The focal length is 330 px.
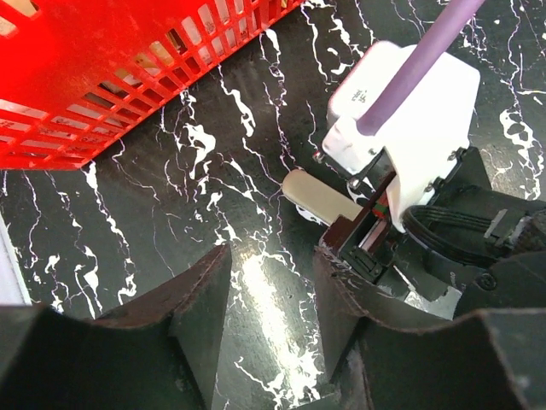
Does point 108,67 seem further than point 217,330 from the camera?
Yes

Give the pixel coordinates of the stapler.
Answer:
(317, 196)

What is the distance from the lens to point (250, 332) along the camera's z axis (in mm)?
341

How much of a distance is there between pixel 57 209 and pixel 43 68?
0.678ft

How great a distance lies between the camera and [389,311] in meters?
0.08

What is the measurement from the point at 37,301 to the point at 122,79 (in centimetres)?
26.3

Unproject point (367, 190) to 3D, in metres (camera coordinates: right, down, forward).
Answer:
(0.094, -0.017, 0.336)

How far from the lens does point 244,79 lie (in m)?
0.35

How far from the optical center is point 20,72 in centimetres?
18.9

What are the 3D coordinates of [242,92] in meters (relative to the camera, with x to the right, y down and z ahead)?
(-0.033, -0.121, 0.348)

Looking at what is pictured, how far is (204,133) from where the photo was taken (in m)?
0.35

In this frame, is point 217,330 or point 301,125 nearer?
point 217,330

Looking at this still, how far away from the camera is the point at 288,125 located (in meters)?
0.34

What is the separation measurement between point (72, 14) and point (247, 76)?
7.54 inches

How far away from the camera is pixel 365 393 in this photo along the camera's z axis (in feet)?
0.23

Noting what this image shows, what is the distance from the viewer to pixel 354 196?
33.7 centimetres

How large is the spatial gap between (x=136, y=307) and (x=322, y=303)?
6.9cm

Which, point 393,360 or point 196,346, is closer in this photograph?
point 393,360
